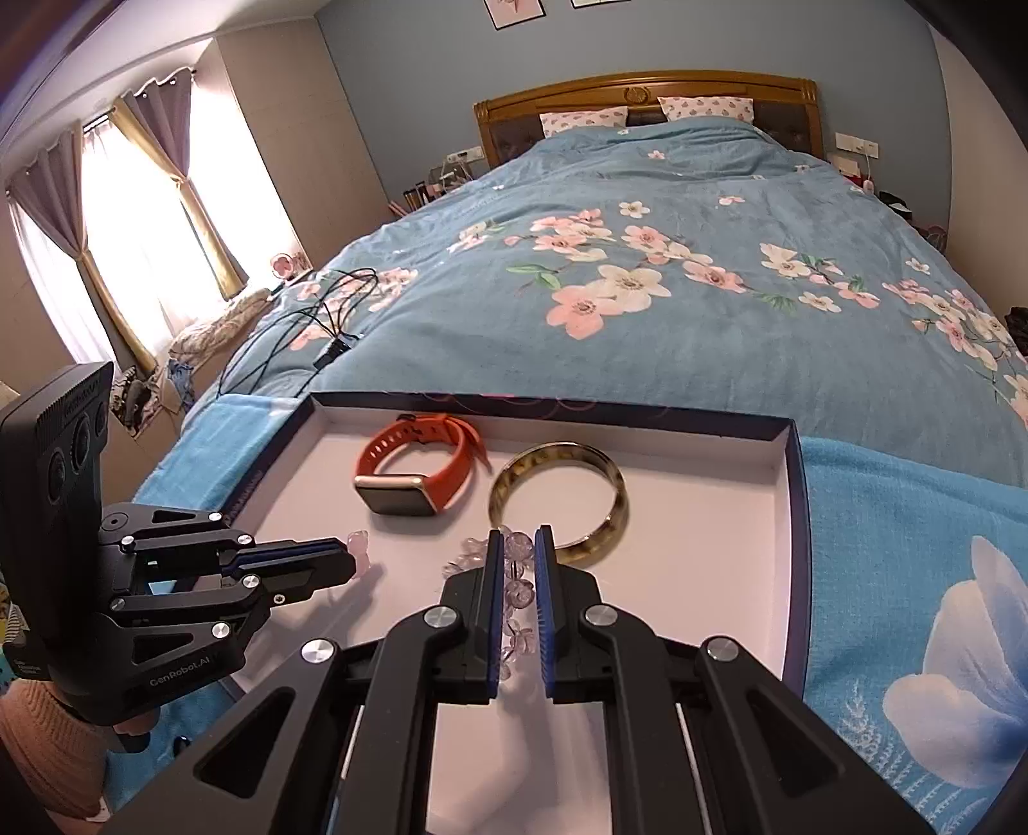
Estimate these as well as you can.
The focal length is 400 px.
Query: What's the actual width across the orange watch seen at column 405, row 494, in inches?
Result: 2.6 inches
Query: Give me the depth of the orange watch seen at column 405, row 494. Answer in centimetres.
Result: 18.0 centimetres
